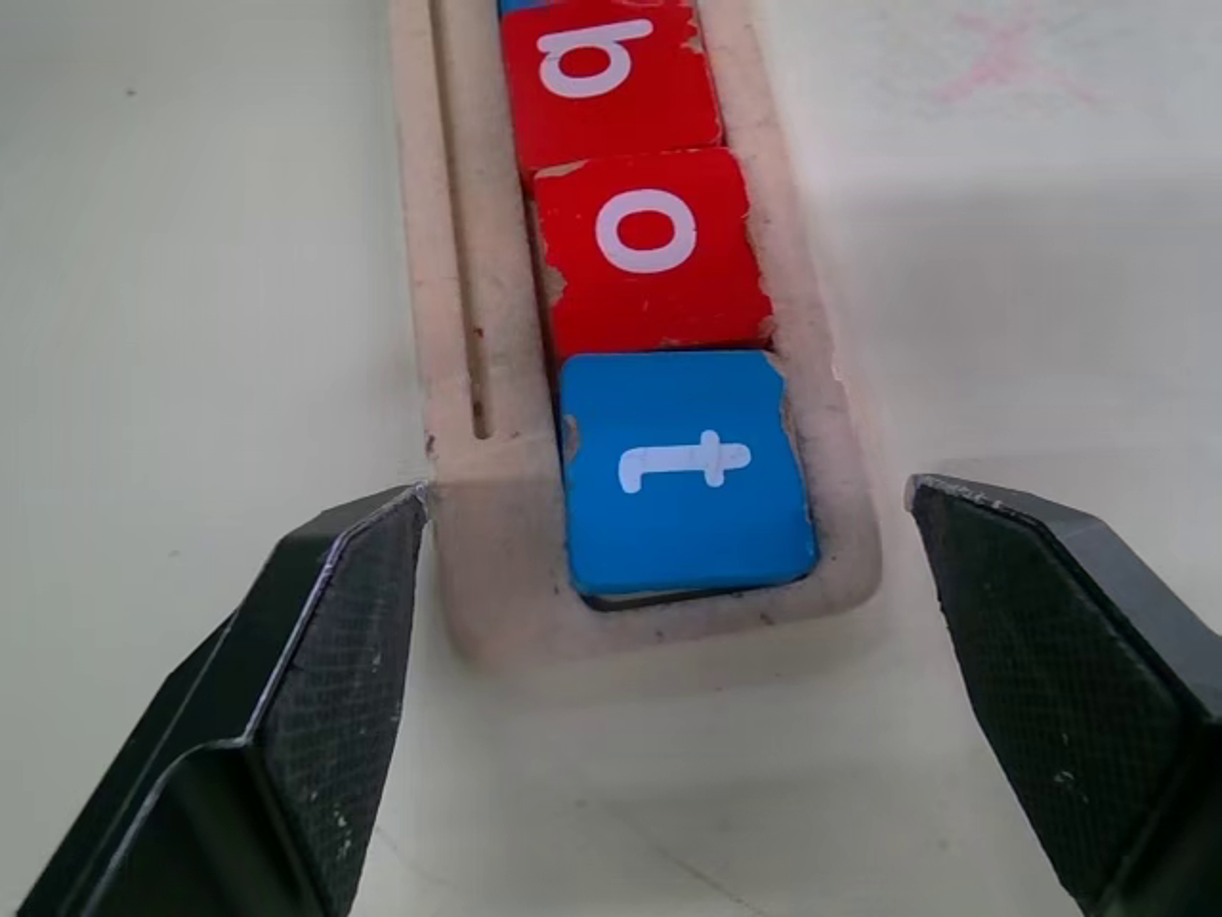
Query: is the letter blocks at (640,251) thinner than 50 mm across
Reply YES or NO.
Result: YES.
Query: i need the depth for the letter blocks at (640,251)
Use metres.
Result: 0.107 m.
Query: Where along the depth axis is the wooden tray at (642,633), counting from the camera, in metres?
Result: 0.101 m.
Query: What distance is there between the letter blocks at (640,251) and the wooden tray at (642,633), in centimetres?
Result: 5.3 cm.
